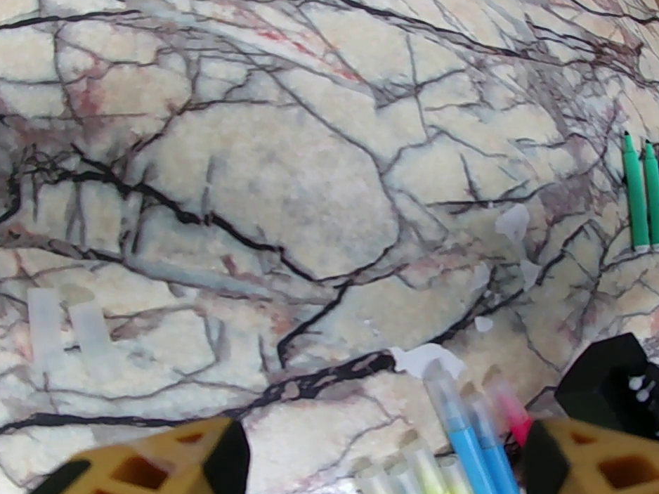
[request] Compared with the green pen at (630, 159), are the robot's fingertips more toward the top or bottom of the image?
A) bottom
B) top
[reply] A
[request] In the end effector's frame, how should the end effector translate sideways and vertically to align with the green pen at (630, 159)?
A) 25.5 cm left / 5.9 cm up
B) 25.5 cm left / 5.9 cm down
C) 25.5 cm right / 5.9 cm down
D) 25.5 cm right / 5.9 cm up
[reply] C
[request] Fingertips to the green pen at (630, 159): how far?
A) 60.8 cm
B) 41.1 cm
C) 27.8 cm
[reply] B
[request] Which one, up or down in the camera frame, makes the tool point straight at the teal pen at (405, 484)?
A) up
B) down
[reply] B
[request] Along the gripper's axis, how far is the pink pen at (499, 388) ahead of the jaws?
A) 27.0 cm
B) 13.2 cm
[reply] B
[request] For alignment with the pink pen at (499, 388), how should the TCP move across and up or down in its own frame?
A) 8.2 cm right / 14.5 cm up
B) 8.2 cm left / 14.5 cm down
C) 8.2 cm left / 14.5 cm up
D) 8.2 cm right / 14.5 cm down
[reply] D
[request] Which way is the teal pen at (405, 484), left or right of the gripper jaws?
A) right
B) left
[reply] A
